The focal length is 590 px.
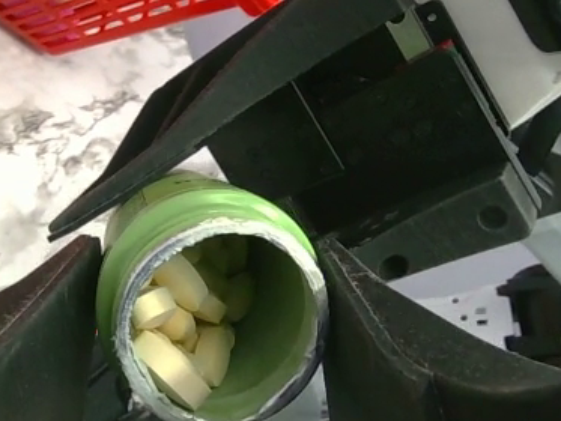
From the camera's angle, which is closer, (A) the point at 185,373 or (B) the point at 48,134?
(A) the point at 185,373

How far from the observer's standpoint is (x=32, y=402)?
9.2cm

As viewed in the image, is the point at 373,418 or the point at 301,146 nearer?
the point at 373,418

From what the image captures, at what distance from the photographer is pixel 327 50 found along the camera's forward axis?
16.8cm

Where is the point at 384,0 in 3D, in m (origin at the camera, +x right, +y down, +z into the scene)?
(0.029, -0.058, 0.162)

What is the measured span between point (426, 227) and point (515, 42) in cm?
6.0

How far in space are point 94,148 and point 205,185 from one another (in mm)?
490

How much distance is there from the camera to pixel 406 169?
7.78 inches

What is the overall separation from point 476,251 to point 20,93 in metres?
0.460

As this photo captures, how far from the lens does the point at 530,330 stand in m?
0.485

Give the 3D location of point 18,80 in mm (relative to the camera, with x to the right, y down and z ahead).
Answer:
(-240, -119, 517)

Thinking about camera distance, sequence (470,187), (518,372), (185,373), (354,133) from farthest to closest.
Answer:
1. (354,133)
2. (470,187)
3. (185,373)
4. (518,372)

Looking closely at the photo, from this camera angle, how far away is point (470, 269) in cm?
80.2

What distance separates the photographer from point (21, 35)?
0.515 meters

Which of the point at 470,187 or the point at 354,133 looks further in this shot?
the point at 354,133

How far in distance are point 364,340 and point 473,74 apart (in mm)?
119

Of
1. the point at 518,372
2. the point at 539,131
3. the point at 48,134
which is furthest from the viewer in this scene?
the point at 48,134

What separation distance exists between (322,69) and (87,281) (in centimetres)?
11.2

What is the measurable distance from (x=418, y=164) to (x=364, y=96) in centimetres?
2.8

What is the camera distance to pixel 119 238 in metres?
0.121

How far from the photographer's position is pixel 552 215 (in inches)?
13.14

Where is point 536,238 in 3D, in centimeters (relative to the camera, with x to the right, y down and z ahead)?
(14.9, 1.6, 35.7)

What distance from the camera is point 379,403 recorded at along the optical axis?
8.6 cm
